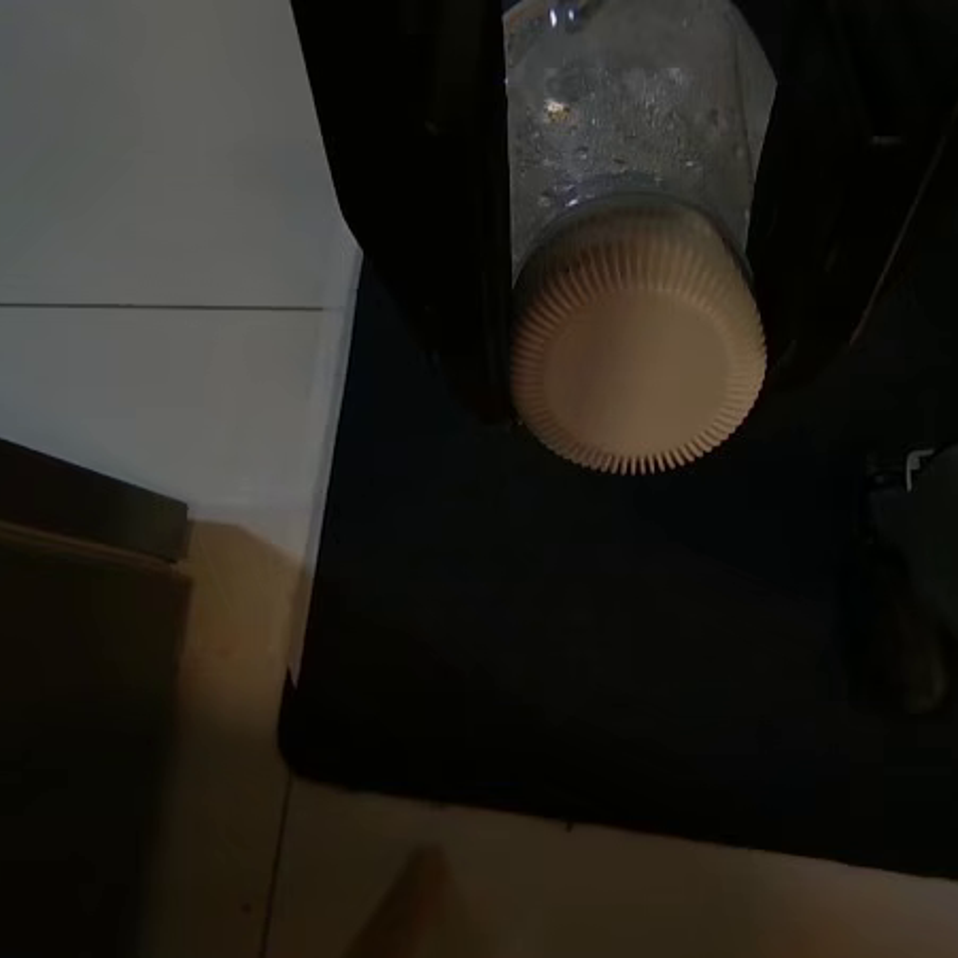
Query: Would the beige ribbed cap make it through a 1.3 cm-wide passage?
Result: No
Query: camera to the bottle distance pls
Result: 10.2 cm
